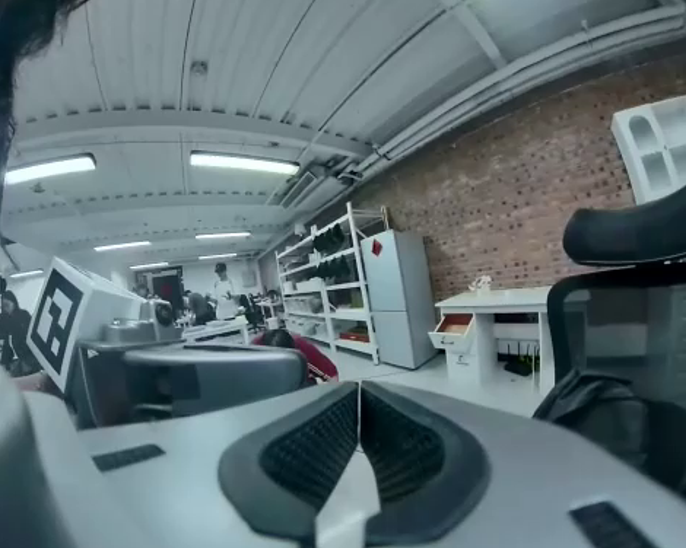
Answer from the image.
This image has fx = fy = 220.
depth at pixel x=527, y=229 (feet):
5.0
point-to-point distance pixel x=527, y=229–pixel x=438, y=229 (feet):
3.1
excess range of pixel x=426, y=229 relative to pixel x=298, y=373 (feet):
7.6
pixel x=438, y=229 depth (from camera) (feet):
7.5
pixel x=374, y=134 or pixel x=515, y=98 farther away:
pixel x=374, y=134
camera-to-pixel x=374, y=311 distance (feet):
8.1
